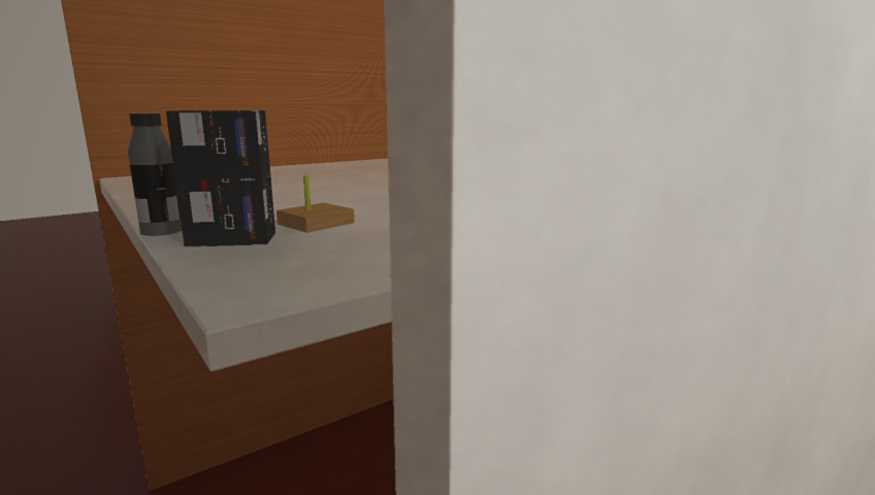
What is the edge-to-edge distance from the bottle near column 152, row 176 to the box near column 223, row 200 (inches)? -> 1.3 in
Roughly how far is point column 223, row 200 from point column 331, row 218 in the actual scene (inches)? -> 5.1 in
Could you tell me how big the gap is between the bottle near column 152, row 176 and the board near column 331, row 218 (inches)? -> 4.2 in
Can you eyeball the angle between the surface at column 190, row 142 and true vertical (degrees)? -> 0°
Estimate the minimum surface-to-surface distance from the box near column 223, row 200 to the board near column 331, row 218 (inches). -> 1.0 in
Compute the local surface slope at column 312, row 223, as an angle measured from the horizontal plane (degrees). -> 90°
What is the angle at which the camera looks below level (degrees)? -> 16°
